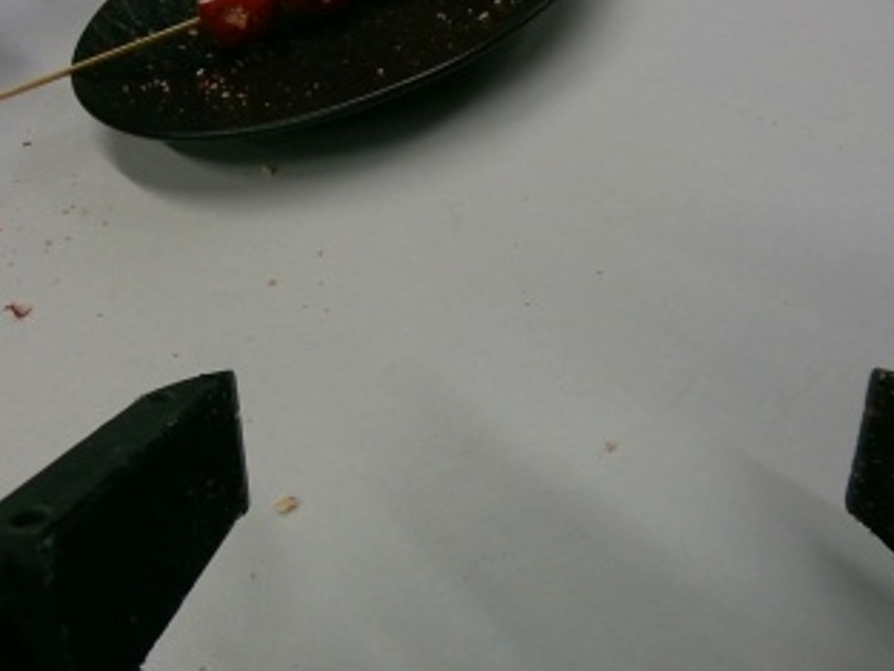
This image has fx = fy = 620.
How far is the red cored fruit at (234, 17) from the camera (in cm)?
21.8
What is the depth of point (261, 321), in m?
0.165
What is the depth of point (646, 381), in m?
0.131
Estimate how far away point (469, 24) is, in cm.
20.5
